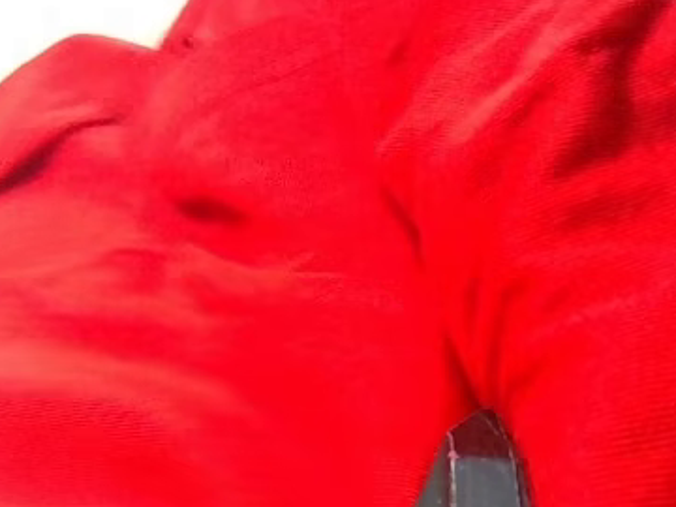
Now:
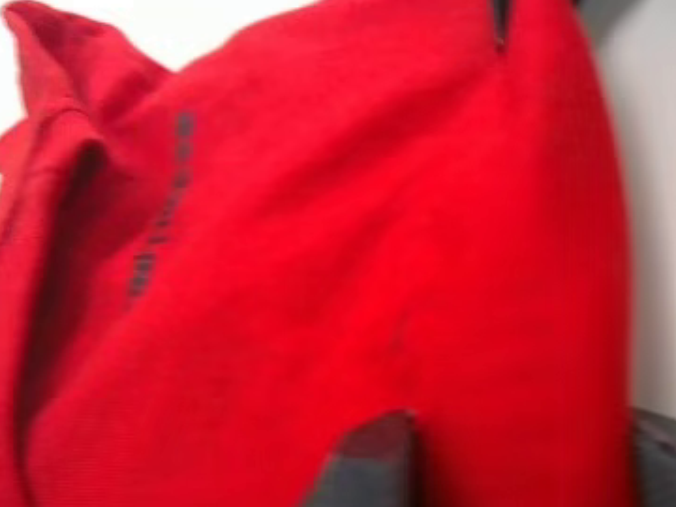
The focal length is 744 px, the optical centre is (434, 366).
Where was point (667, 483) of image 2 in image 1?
on the gripper
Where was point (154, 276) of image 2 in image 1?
out of view
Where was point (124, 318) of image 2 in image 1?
out of view
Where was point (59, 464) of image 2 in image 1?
out of view
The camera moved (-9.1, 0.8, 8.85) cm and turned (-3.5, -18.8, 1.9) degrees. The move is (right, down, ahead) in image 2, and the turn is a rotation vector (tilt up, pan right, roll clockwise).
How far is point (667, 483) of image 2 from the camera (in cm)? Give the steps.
Match in image 1: it moves with the camera, so can't triangulate
Depth ≈ 7.1 cm
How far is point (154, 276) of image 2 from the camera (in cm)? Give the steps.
Match in image 1: out of view, so can't triangulate
Depth ≈ 16.4 cm
